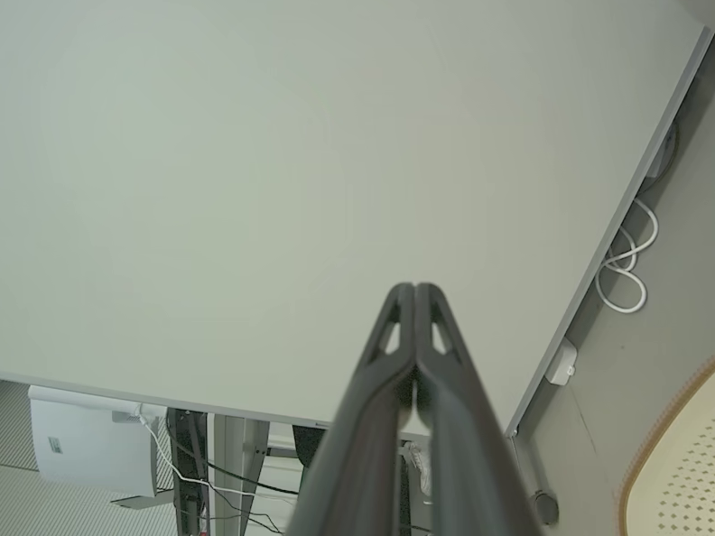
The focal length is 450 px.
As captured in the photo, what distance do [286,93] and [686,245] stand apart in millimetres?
647

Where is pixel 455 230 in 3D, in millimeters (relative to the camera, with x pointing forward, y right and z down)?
(734, 165, -64)

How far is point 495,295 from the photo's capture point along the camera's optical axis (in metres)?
0.794

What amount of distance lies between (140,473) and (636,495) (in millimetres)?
1309

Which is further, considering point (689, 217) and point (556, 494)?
point (556, 494)

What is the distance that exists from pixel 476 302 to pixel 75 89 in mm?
707

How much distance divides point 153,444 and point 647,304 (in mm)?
1250

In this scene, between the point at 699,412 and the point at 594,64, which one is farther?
the point at 594,64

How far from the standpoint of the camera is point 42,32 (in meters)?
0.631

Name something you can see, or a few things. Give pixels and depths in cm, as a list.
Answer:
- basket (683, 485): 44.6 cm

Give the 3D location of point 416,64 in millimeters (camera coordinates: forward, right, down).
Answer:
(615, 82, -287)

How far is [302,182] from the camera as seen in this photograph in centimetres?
71.2

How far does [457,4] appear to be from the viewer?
1.885 ft

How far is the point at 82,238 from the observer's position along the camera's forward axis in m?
0.788

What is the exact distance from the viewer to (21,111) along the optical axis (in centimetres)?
68.7

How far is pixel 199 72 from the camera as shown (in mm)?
644

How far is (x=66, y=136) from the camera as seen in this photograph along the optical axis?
70.2 centimetres

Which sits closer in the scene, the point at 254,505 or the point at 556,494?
the point at 556,494
